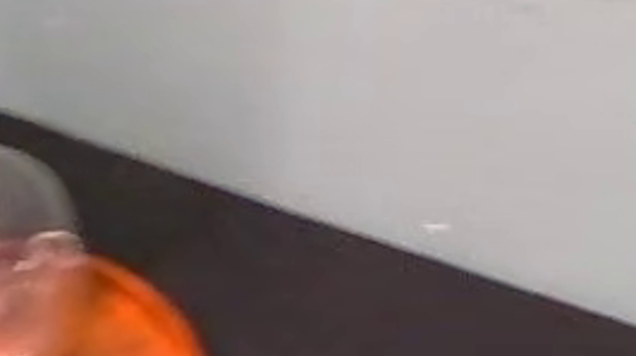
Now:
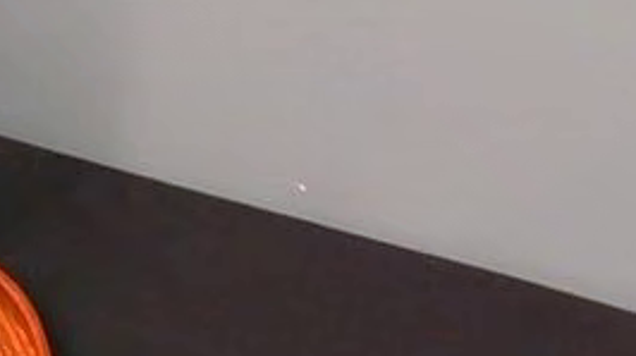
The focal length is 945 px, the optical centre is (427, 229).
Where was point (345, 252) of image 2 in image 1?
[476, 294]
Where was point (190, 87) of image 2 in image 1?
[335, 129]
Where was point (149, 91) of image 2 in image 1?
[297, 132]
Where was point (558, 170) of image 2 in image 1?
out of view
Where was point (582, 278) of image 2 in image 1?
out of view
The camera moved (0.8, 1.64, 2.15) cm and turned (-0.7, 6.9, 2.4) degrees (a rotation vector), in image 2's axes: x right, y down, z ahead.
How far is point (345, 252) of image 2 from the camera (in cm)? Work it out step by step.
Same point in image 1: (476, 294)
Lens distortion: small
With the camera's turn undone = (476, 294) rotated by (0.7, -6.9, -2.4) degrees = (365, 283)
Disparity in y = 283 - 252 = 31 px
Pixels from centre = 283 - 229 = 54 px
Depth = (focal length * move down - pixels from centre * move ahead) / disparity = (945 * 1.64 - 54 * 2.15) / 31 = (1549.8 - 116.1) / 31 = 1433.7 / 31 = 46.2 cm
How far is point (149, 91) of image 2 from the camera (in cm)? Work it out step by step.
Same point in image 1: (297, 132)
Lens distortion: small
With the camera's turn undone = (297, 132) rotated by (0.7, -6.9, -2.4) degrees = (174, 126)
Disparity in y = 126 - 91 = 35 px
Pixels from centre = 126 - 229 = -103 px
Depth = (focal length * move down - pixels from centre * move ahead) / disparity = (945 * 1.64 - (-103) * 2.15) / 35 = (1549.8 - (-221.45)) / 35 = 1771.25 / 35 = 50.6 cm
